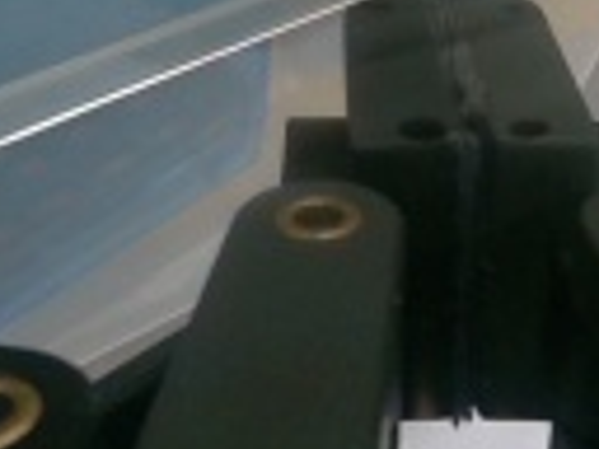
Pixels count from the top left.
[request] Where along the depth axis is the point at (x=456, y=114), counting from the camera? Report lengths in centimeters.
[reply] The camera is 9.7 cm from the point at (x=456, y=114).
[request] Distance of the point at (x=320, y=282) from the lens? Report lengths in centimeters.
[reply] 7.6 cm, roughly.
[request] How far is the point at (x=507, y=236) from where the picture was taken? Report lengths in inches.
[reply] Depth: 3.7 in.
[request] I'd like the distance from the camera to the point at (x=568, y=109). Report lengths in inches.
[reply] About 3.8 in from the camera.
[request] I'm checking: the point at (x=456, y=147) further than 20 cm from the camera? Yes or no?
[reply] No
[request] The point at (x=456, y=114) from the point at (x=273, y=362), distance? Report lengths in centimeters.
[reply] About 3.9 cm.
